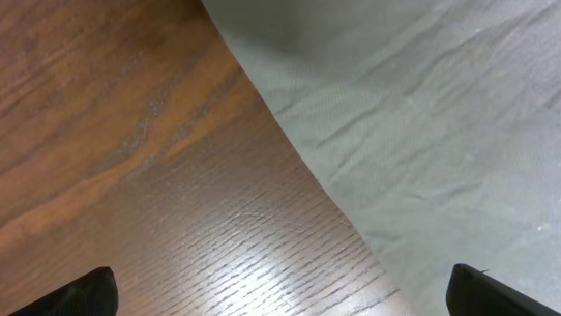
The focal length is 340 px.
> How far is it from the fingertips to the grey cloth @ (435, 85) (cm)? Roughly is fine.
16
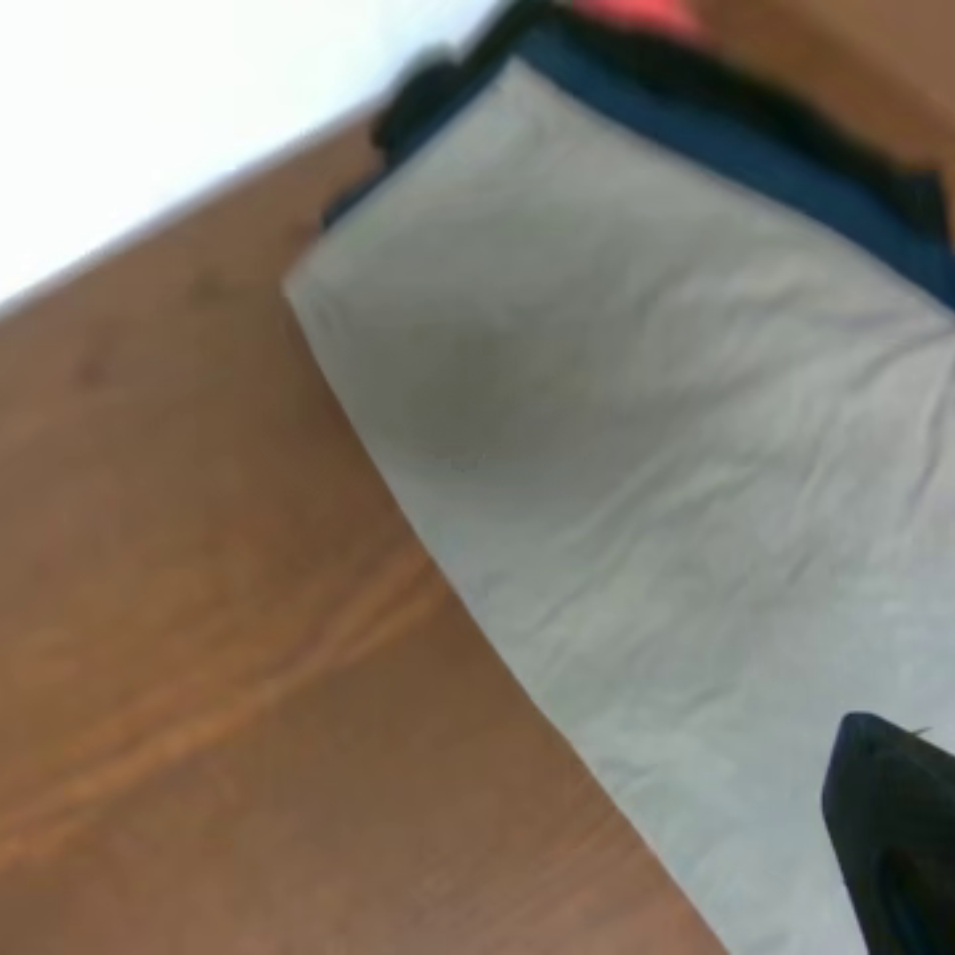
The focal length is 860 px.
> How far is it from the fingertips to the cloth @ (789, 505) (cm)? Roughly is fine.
38
